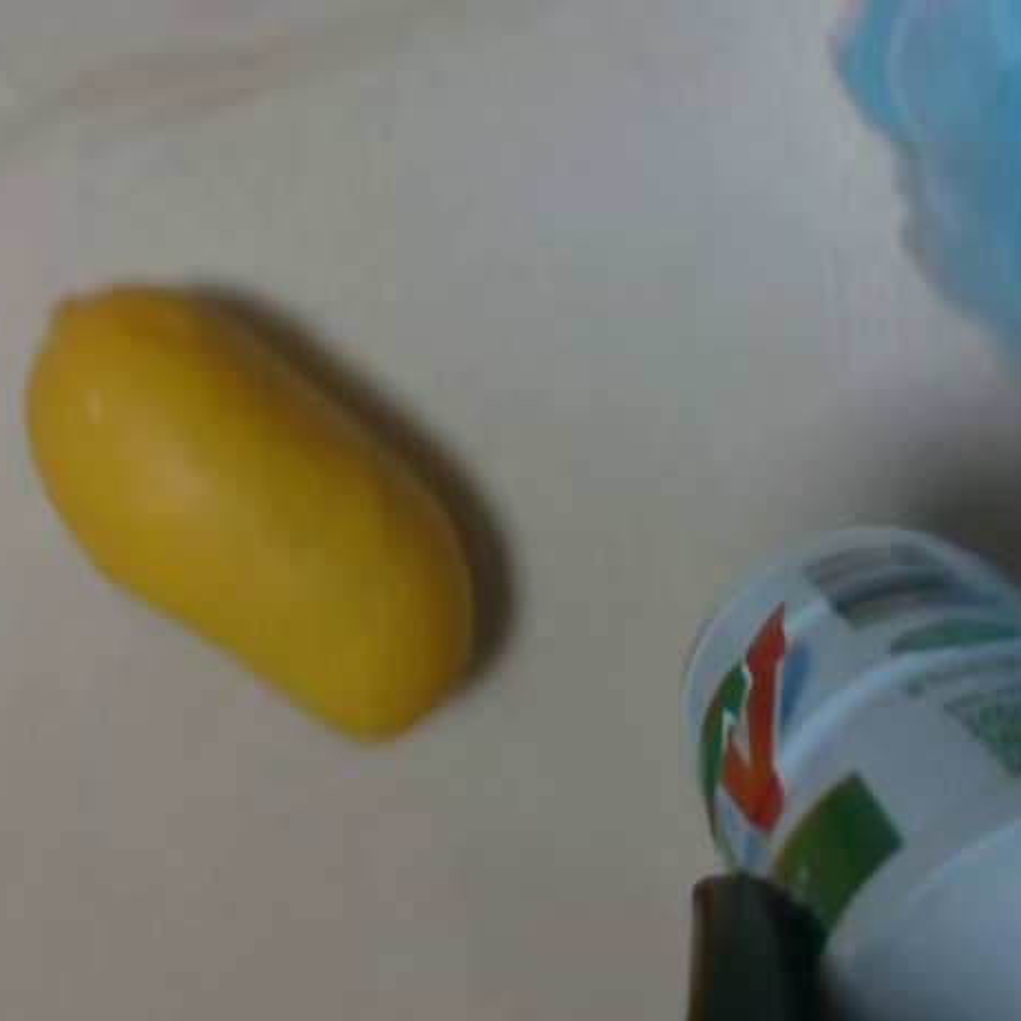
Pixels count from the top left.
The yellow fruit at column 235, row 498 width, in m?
It measures about 0.057 m.
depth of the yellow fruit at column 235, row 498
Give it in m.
Roughly 0.277 m from the viewpoint.
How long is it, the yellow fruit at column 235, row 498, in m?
I'd guess 0.113 m.
